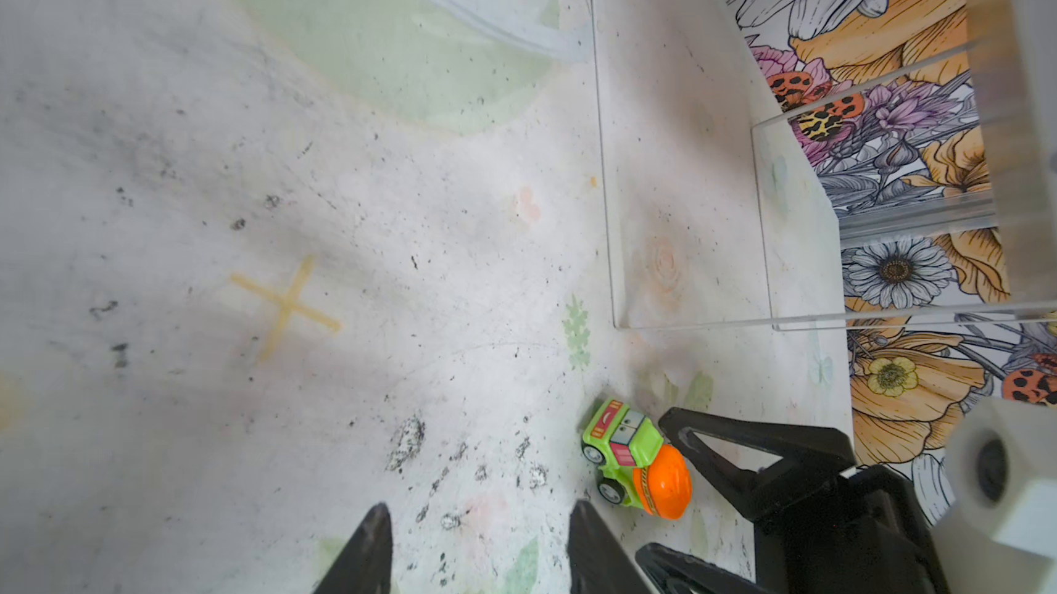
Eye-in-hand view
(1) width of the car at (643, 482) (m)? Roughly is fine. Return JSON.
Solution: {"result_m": 0.06}
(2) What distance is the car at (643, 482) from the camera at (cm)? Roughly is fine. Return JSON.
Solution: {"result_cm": 19}
